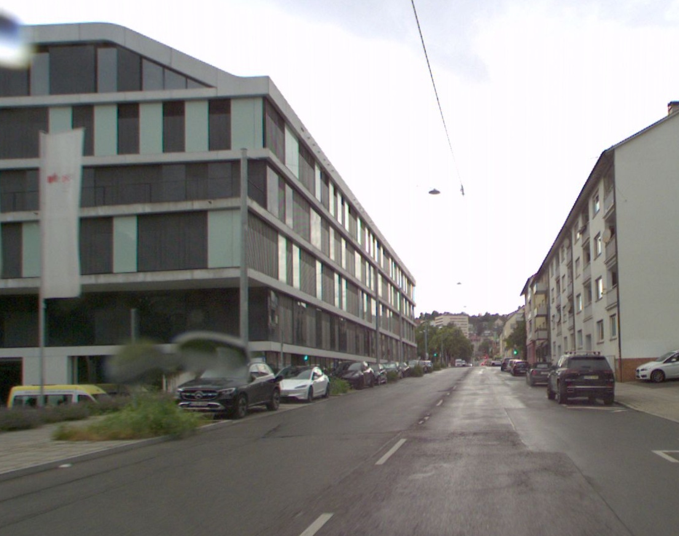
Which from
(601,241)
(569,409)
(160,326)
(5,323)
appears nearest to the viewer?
(569,409)

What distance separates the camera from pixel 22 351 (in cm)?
3774

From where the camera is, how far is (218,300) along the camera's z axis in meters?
35.9

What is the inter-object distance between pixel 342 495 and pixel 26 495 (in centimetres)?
461

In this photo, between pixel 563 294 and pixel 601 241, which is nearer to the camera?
pixel 601 241

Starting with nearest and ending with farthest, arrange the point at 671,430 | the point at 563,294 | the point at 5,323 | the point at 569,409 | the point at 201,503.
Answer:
1. the point at 201,503
2. the point at 671,430
3. the point at 569,409
4. the point at 5,323
5. the point at 563,294

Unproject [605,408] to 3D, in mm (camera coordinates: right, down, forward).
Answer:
(8851, 4537, 18202)

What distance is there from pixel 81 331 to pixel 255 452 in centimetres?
2858

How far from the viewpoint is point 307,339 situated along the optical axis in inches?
1656

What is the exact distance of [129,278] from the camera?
34154 millimetres

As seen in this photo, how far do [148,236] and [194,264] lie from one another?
3.01 metres

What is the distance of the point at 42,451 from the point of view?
12.6m

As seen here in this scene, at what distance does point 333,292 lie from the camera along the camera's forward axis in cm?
4992

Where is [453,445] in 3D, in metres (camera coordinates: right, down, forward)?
(2.26, 3.42, 11.20)

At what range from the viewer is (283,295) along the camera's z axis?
37773 mm

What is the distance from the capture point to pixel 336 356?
47.9 m

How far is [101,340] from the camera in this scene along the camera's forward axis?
122ft

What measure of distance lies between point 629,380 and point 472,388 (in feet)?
28.3

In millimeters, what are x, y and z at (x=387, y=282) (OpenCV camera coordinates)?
(6590, 1873, 77146)

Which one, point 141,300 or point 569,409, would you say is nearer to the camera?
point 569,409

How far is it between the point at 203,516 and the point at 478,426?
8809 mm

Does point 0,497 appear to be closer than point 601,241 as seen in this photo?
Yes

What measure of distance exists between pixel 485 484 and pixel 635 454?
3514 millimetres
